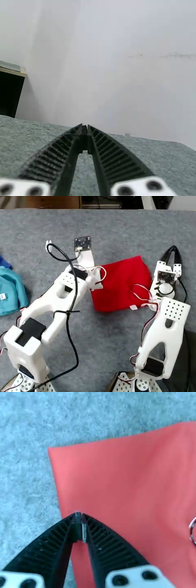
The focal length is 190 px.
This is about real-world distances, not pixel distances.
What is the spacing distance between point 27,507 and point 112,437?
0.09 meters

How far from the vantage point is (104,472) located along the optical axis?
0.16 meters

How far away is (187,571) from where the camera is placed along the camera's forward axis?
6.91 inches

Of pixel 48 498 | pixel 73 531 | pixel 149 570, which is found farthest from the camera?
pixel 48 498

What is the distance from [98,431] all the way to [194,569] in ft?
0.51

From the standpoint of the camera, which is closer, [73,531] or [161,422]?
[73,531]

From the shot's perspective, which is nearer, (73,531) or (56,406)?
(73,531)

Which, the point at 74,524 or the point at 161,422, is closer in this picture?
the point at 74,524

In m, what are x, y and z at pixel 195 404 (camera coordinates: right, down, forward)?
(0.094, -0.083, 0.184)

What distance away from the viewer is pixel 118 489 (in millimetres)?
161

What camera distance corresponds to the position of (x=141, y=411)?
0.17m

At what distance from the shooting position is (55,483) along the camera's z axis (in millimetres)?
153

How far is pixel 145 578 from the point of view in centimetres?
7.8

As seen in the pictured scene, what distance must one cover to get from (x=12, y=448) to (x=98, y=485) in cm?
7.5

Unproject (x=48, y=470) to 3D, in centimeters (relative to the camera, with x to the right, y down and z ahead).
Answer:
(-4.1, -1.6, 15.1)

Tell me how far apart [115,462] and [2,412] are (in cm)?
9.8

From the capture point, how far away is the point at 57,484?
152mm

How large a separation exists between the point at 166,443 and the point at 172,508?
0.194 feet

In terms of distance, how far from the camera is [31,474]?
14.8cm

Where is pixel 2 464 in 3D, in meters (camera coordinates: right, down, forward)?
(-0.074, -0.020, 0.143)

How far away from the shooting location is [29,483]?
148mm

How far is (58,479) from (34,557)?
0.250 ft

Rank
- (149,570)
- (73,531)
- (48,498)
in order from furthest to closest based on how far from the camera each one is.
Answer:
(48,498)
(73,531)
(149,570)
